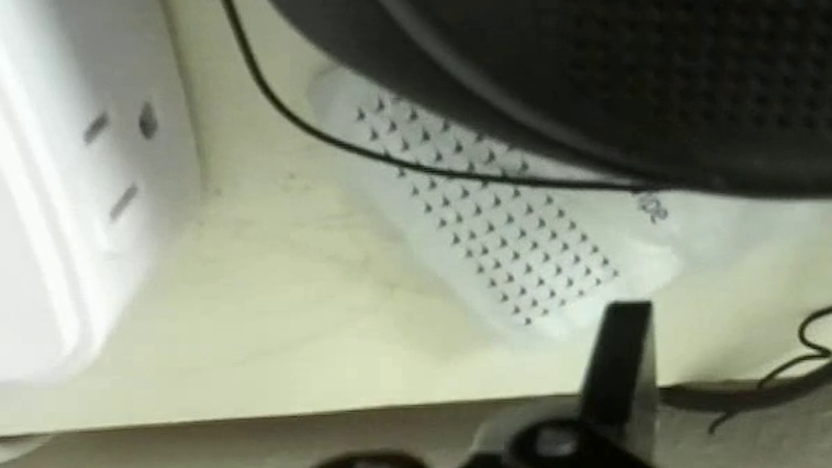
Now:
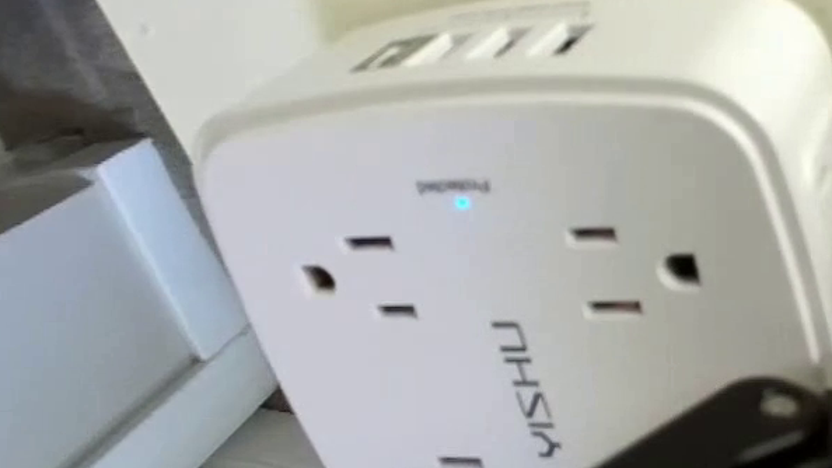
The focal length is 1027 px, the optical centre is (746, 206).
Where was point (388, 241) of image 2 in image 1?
out of view
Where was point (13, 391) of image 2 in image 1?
out of view
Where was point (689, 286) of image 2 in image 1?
out of view
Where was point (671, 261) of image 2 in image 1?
out of view
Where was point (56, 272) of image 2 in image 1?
out of view
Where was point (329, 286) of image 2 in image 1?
out of view
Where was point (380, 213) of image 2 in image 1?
out of view
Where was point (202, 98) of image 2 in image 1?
out of view
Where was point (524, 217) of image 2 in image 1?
out of view
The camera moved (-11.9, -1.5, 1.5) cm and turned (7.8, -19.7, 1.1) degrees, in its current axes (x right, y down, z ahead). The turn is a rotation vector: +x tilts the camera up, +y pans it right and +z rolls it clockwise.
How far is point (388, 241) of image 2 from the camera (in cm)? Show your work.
Same point in image 1: out of view, so can't triangulate
Estimated depth ≈ 16.0 cm
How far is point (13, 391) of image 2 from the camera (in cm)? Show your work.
Same point in image 1: out of view, so can't triangulate
Estimated depth ≈ 100.9 cm
